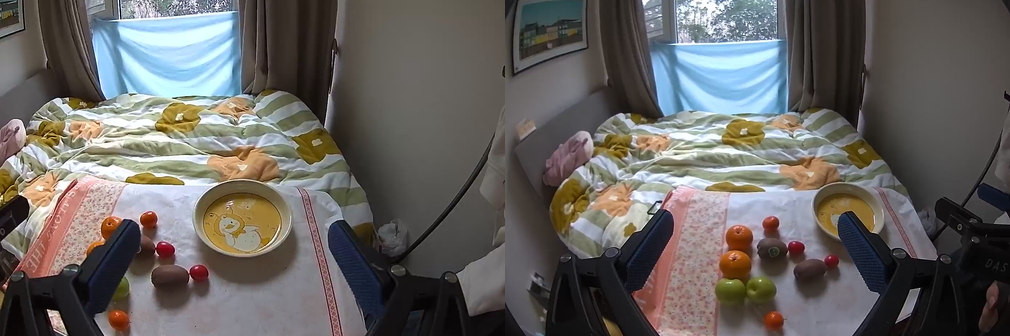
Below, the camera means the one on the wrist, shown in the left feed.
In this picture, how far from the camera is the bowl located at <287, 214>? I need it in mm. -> Approximately 434 mm.
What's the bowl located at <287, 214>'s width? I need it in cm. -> 20 cm, roughly.
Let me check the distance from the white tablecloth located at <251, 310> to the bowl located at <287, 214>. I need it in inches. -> Approximately 8 in.
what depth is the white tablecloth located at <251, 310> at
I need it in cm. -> I'd say 30 cm.
